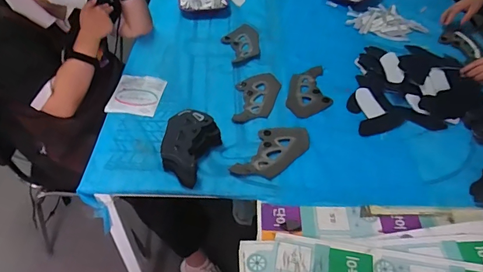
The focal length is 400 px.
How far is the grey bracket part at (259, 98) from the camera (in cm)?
112.7
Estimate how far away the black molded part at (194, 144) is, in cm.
97.1
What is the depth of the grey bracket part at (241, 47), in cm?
132.7
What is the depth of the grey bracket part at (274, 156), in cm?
97.6
